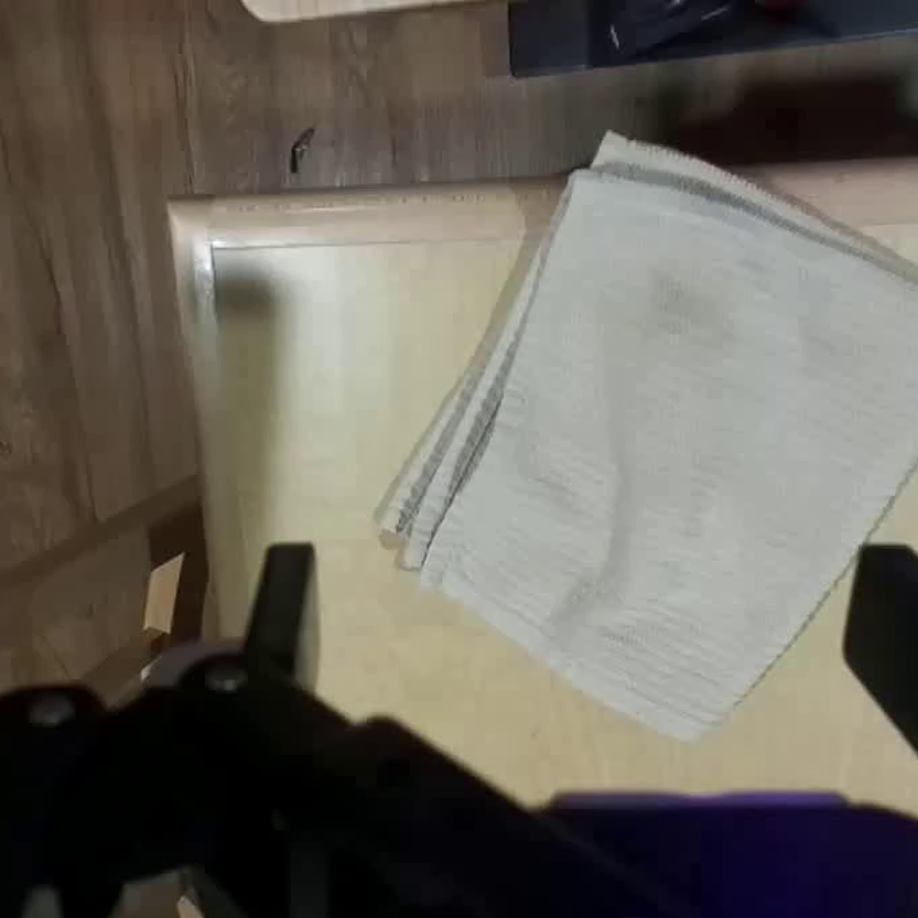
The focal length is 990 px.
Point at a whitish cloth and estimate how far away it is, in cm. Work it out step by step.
Position in the image: (713, 386)
Edges: (551, 666), (814, 214)
Apparent size = sqrt((814 - 551)^2 + (666 - 214)^2) = 523 px
Physical size: about 22.5 cm
Distance from the camera = focal length * physical size / apparent size = 990 * 22.5 / 523 = 42.6 cm
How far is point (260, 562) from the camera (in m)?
0.518
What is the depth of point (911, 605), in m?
0.142
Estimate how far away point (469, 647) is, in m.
0.496
